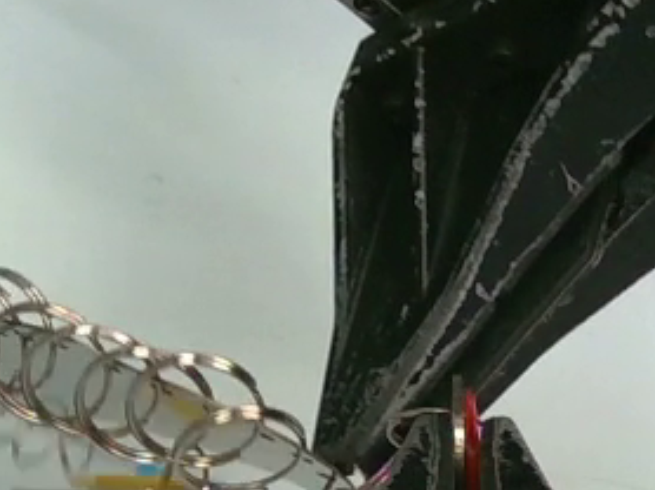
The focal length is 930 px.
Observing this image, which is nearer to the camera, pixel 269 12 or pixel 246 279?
pixel 246 279

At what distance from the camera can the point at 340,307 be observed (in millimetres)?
175

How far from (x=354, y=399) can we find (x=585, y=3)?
3.08 inches

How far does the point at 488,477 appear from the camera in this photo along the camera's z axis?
109mm

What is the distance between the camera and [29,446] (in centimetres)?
37.0

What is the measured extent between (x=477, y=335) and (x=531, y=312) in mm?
10

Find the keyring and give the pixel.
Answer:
(67, 378)

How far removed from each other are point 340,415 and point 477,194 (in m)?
0.047

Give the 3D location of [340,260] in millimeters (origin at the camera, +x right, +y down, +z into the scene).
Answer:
(3, 3, 183)

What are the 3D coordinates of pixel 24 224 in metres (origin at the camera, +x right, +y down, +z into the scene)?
(-0.123, -0.007, 0.408)

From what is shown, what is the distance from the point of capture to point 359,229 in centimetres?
18.2

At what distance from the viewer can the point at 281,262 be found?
1.585 ft

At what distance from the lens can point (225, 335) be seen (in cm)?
44.4

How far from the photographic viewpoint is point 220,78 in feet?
1.663

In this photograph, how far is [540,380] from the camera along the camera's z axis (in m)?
0.576

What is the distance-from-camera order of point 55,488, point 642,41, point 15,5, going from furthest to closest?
1. point 15,5
2. point 55,488
3. point 642,41

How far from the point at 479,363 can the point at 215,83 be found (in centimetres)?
36.6

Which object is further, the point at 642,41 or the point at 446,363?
the point at 446,363
